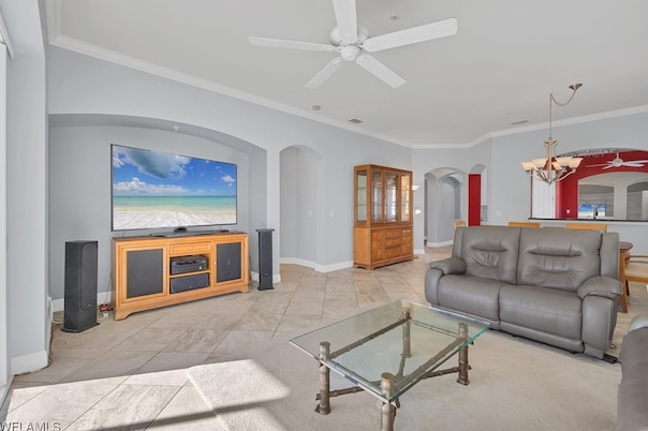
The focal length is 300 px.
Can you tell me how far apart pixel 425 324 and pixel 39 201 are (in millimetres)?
3027

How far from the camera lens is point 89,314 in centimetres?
301

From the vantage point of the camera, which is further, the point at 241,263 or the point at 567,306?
the point at 241,263

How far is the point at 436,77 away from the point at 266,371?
371 centimetres

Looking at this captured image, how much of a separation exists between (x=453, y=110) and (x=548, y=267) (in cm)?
305

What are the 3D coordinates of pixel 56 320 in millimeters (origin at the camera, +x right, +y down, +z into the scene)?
(-2775, 1084, 3215)

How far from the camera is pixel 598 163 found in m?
7.29

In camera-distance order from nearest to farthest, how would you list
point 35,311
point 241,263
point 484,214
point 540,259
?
1. point 35,311
2. point 540,259
3. point 241,263
4. point 484,214

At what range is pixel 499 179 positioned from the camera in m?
6.41

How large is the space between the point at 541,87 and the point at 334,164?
3.31 m

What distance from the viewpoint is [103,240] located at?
3.69 metres

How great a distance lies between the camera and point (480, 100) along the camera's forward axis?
4512 mm

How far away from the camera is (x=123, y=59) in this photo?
329 centimetres

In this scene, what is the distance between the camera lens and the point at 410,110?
505 cm

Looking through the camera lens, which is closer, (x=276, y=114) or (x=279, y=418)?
(x=279, y=418)

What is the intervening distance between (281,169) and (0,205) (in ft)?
15.9

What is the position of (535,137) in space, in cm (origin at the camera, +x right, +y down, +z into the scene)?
(420, -154, 591)

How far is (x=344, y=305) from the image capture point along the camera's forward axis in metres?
3.78

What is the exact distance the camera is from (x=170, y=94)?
3.67 m

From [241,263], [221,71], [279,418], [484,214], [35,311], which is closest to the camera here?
[279,418]

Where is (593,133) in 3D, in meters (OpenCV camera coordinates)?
(4.80, -1.46, 5.29)

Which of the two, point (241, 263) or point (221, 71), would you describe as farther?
point (241, 263)

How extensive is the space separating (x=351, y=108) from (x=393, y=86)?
7.18 ft
